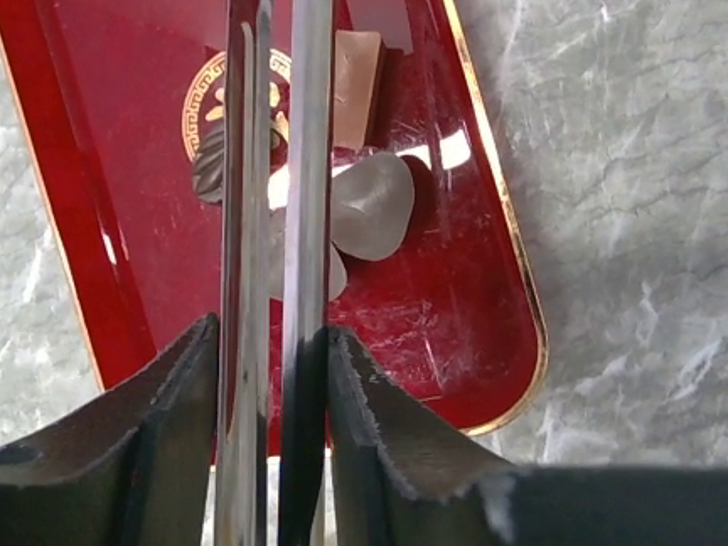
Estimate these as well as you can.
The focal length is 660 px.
Query: Which one is more in the foreground, pixel column 251, row 36 or pixel column 14, row 460?
Result: pixel column 14, row 460
Query: Find the difference in distance from the camera, pixel column 184, row 243 versus pixel column 342, row 56. [mm]
Result: 49
Query: is pixel column 347, row 280 closer than 100 mm to the camera
Return a boolean.
Result: False
Query: Is pixel column 518, row 401 or is pixel column 209, row 297 the farther one from the camera?
Result: pixel column 209, row 297
Query: distance pixel column 342, row 56 and pixel column 518, row 401
[mm]
Result: 119
Query: Between pixel column 14, row 460 and pixel column 347, row 280, what's the distance? [mm]
Result: 154
